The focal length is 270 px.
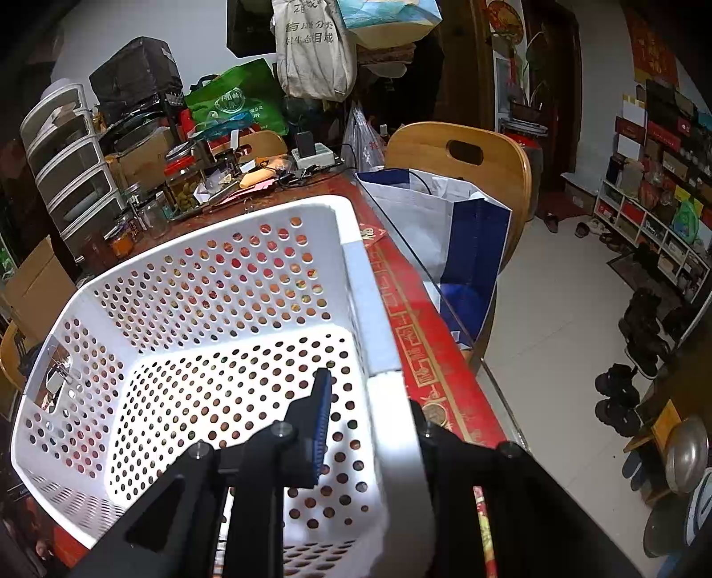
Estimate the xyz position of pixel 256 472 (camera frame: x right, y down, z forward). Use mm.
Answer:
(-26, 44, 60)

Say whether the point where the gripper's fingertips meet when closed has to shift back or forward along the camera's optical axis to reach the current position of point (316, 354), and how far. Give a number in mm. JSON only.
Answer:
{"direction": "forward", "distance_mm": 100}

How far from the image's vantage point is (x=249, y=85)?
0.774 metres

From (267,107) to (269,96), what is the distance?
0.065m

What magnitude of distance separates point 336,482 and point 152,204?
2.256ft

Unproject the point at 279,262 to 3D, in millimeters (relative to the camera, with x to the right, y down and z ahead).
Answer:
(-58, -34, 210)

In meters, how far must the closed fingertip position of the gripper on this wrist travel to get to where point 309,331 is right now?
0.126

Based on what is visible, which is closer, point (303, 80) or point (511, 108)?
point (303, 80)

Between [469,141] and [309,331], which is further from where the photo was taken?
[469,141]

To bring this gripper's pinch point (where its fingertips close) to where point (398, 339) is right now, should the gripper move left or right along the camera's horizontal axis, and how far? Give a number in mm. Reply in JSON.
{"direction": "right", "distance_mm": 39}

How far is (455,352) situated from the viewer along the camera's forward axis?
0.225m

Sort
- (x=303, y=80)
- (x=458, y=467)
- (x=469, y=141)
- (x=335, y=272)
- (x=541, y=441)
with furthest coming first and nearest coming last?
(x=541, y=441)
(x=303, y=80)
(x=469, y=141)
(x=335, y=272)
(x=458, y=467)

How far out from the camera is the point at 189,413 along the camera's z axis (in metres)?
0.201

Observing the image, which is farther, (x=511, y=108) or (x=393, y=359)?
(x=511, y=108)

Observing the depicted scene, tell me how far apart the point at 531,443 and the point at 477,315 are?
2.145ft

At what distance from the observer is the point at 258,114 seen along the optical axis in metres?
0.858

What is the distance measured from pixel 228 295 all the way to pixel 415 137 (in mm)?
584

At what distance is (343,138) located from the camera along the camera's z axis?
808mm

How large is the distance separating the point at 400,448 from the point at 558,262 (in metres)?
1.887

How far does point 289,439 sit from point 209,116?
4.040 feet

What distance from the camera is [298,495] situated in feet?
0.487

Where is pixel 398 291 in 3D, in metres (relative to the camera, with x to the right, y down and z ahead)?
(0.048, -0.015, 0.288)

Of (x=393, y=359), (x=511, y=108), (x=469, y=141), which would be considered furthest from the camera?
(x=511, y=108)

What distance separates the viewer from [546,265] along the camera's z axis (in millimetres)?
1387

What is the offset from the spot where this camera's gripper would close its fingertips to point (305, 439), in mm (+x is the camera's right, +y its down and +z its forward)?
(-17, 6, -50)

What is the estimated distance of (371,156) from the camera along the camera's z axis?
2.454 ft

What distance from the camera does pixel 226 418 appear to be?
19.5cm
